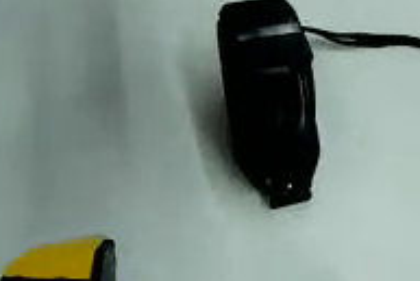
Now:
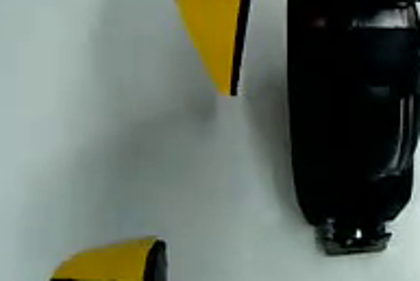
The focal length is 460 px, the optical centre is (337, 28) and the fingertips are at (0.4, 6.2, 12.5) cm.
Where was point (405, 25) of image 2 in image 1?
[295, 31]
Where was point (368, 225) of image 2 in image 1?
[297, 180]
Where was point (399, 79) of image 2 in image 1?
[295, 62]
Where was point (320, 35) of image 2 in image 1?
[242, 46]
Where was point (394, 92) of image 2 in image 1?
[293, 71]
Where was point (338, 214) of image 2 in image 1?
[271, 178]
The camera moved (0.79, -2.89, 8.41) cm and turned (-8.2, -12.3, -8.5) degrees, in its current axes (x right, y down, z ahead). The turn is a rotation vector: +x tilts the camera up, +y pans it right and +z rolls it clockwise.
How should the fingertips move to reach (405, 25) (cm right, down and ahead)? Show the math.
Match in image 1: (295, 31)
Lens distortion: small
With the camera's turn undone = (295, 31) rotated by (8.2, 12.3, 8.5) degrees = (399, -34)
Shift in y = -34 - 25 = -59 px
Pixels from centre = -34 - 28 = -62 px
Depth = (focal length × move down - pixels from centre × move ahead) / shift = (460 × (-2.89) - (-62) × 8.41) / (-59) = (-1329.4 - (-521.42)) / (-59) = -807.98 / (-59) = 13.7 cm
Right of the camera = (x - centre x) × depth / focal length = (405 - 337) × 13.7 / 460 = 2.0 cm
Down from the camera = (y - centre y) × depth / focal length = (25 - 28) × 13.7 / 460 = -0.1 cm
From the fingertips = (right, down, depth) - fingertips = (2.0, -0.1, 13.7) - (0.4, 6.2, 12.5) = (1.6, -6.3, 1.2) cm
If I closed now, would that point be between the fingertips? no
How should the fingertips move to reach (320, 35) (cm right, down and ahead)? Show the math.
Match in image 1: (242, 46)
Lens distortion: small
With the camera's turn undone = (242, 46) rotated by (8.2, 12.3, 8.5) degrees = (345, -27)
Shift in y = -27 - 35 = -62 px
Pixels from centre = -27 - 28 = -55 px
Depth = (focal length × move down - pixels from centre × move ahead) / shift = (460 × (-2.89) - (-55) × 8.41) / (-62) = (-1329.4 - (-462.55)) / (-62) = -866.85 / (-62) = 14.0 cm
Right of the camera = (x - centre x) × depth / focal length = (320 - 337) × 14.0 / 460 = -0.5 cm
Down from the camera = (y - centre y) × depth / focal length = (35 - 28) × 14.0 / 460 = 0.2 cm
From the fingertips = (right, down, depth) - fingertips = (-0.5, 0.2, 14.0) - (0.4, 6.2, 12.5) = (-0.9, -6.0, 1.5) cm
If I closed now, would that point be between the fingertips? no
